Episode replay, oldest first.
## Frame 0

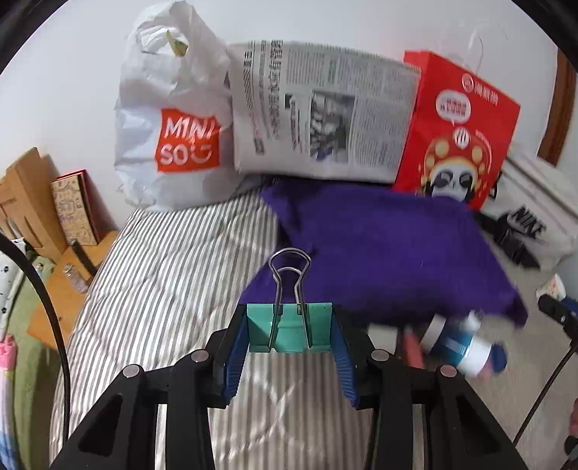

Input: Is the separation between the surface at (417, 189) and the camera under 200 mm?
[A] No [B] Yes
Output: [A] No
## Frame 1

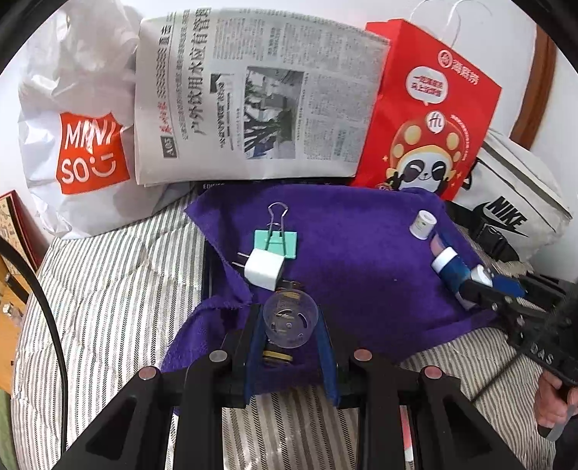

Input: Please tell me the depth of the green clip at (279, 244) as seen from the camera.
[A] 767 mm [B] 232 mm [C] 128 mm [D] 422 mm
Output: [B] 232 mm
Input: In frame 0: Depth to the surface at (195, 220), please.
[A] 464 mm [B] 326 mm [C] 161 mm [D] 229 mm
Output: [B] 326 mm
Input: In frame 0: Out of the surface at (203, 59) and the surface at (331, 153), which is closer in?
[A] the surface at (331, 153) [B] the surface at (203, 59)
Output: [B] the surface at (203, 59)
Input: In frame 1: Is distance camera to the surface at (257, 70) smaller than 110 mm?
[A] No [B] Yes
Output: [A] No
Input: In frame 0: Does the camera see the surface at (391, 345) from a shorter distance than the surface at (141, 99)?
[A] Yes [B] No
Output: [A] Yes
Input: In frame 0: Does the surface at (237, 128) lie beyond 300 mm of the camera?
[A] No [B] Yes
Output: [A] No
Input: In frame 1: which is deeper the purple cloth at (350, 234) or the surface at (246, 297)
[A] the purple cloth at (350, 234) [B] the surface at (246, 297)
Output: [A] the purple cloth at (350, 234)
